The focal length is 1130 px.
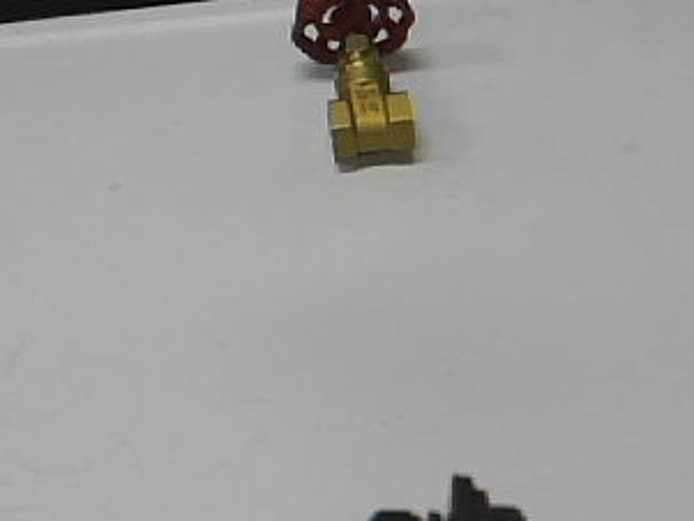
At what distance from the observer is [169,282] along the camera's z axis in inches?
17.22

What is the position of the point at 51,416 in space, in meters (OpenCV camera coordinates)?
(-0.102, 0.054, 0.401)

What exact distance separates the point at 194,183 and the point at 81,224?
0.156 ft

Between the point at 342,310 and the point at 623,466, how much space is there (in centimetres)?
11.9

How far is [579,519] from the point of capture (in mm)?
357

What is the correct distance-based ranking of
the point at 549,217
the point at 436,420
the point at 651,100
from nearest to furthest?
1. the point at 436,420
2. the point at 549,217
3. the point at 651,100

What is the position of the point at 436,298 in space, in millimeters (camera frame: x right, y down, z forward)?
(34, 14, 422)

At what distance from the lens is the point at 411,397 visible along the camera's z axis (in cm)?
39.4

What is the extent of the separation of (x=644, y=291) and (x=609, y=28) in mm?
156

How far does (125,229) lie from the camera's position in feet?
1.500

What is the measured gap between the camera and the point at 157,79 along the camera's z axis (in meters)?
0.516

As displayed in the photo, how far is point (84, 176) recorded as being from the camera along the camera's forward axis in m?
0.479

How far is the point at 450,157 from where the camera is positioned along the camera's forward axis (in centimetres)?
47.1

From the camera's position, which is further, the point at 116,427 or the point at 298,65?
the point at 298,65

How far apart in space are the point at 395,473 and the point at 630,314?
108 millimetres

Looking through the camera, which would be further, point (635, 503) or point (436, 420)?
point (436, 420)

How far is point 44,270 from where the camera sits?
0.446 metres

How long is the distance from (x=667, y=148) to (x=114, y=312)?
0.232m

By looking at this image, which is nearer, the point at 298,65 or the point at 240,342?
the point at 240,342

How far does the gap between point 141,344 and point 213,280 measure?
0.124 ft

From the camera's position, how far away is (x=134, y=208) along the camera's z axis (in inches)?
18.29

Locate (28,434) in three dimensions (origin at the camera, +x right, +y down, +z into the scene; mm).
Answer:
(-108, 60, 396)

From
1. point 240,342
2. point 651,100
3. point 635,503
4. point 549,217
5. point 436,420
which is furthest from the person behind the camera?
point 651,100
